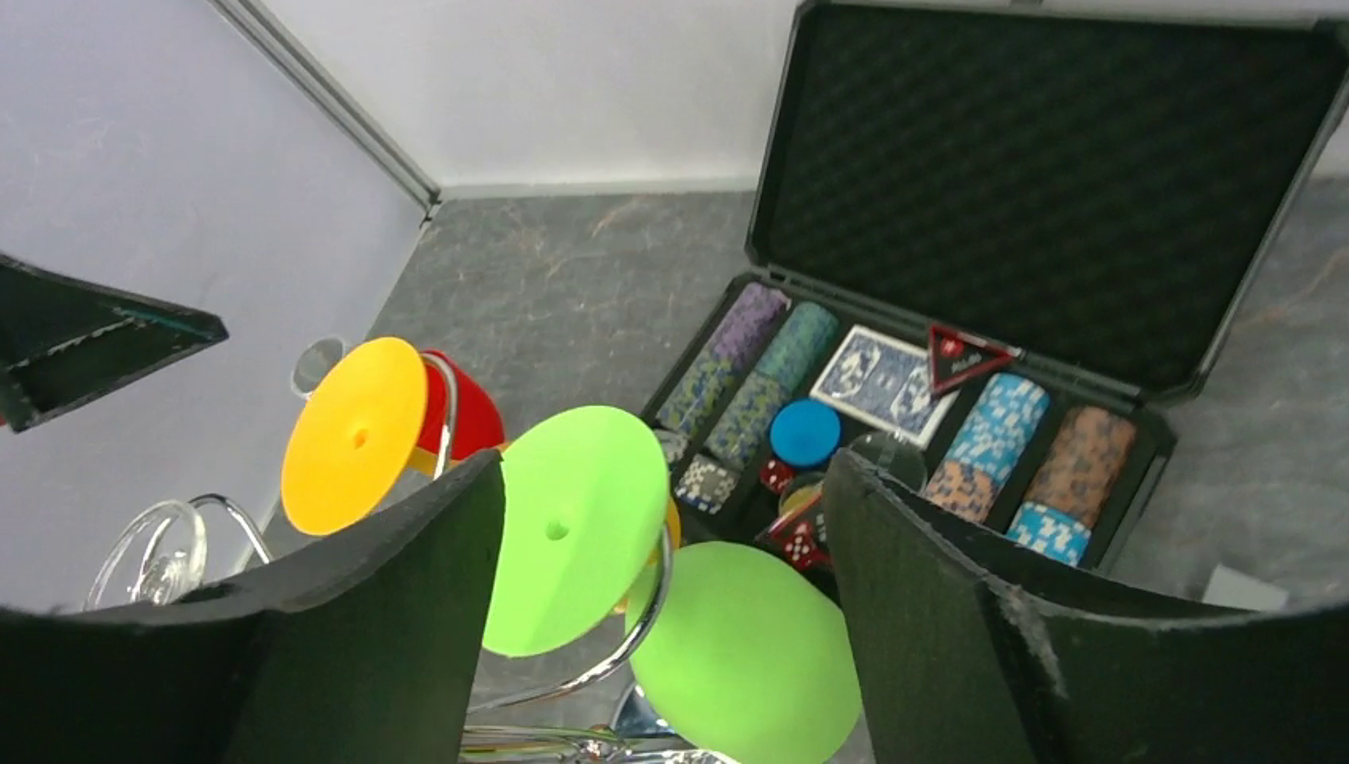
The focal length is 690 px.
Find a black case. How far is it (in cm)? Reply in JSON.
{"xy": [1037, 167], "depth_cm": 44.4}
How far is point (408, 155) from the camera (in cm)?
92.0
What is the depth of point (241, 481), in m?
0.813
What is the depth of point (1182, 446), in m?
0.440
